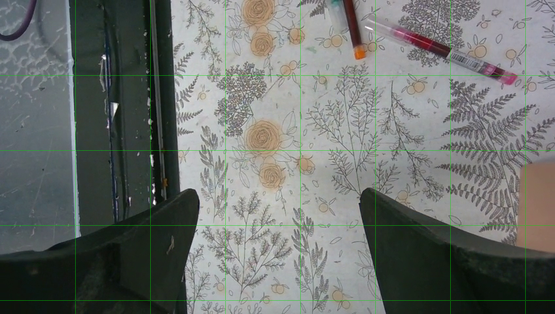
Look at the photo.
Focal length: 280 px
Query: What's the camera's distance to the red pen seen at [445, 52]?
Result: 25.8 centimetres
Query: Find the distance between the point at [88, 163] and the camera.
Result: 37.1 centimetres
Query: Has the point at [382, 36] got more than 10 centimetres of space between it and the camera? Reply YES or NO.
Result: YES
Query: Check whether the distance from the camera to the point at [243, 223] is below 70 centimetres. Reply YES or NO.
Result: YES
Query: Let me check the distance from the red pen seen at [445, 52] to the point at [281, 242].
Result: 24.4 centimetres
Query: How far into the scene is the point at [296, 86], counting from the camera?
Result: 30.3 centimetres
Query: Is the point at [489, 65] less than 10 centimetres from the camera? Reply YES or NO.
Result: NO
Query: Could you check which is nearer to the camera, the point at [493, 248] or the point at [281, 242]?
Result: the point at [493, 248]
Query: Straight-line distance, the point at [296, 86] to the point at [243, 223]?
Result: 16.0 centimetres
